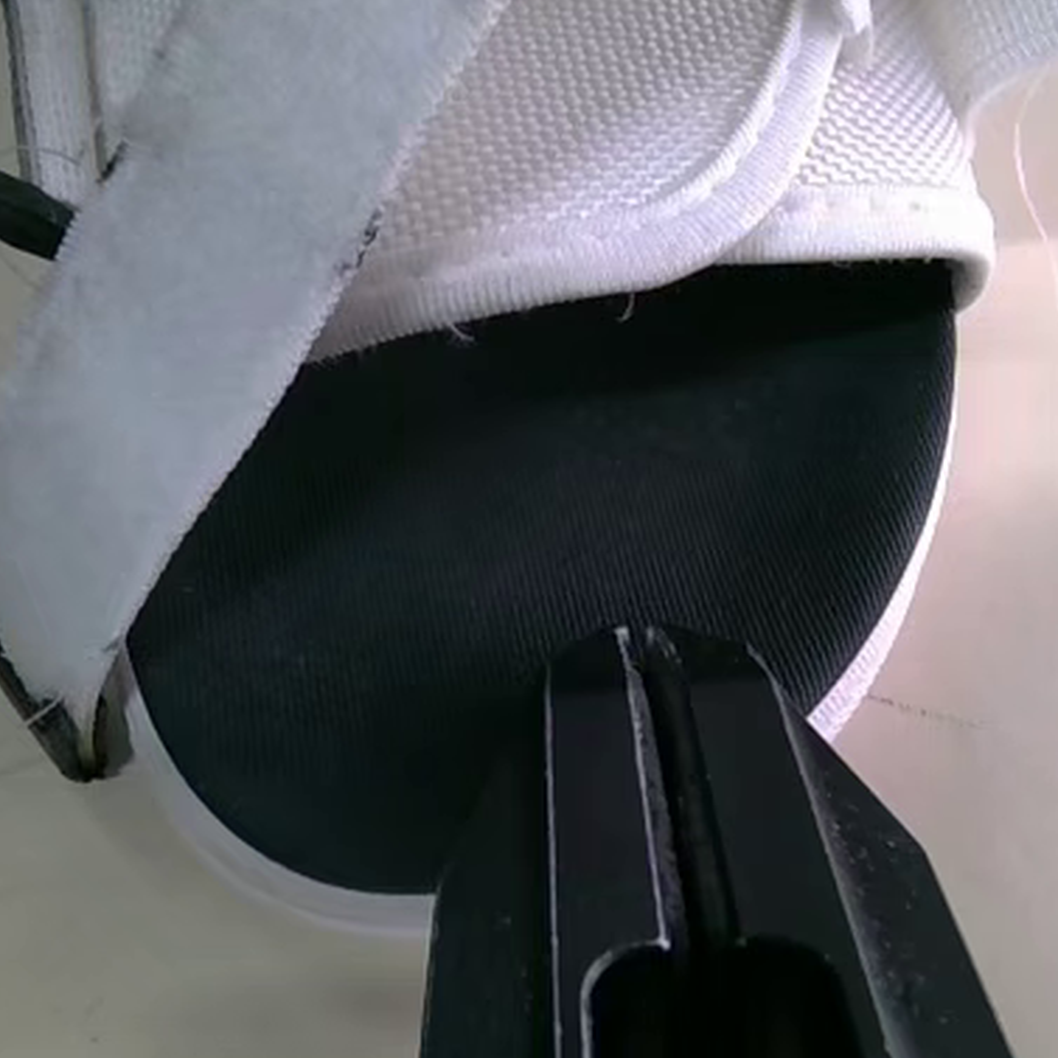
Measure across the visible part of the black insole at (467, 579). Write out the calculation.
True span ≈ 9.3 cm
Endpoints: (158, 730), (953, 344)
Apparent span = √((953 − 158)² + (730 − 344)²) = 884 px
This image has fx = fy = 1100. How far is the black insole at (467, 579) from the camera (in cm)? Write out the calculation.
Distance = focal length × true span ÷ apparent span = 1100 × 9.3 ÷ 884 = 11.6 cm
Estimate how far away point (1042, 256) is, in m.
0.122
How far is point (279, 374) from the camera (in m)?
0.077
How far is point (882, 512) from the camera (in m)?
0.114
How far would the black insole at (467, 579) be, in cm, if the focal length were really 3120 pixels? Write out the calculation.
Distance = focal length × true span ÷ apparent span = 3120 × 9.3 ÷ 884 = 32.8 cm
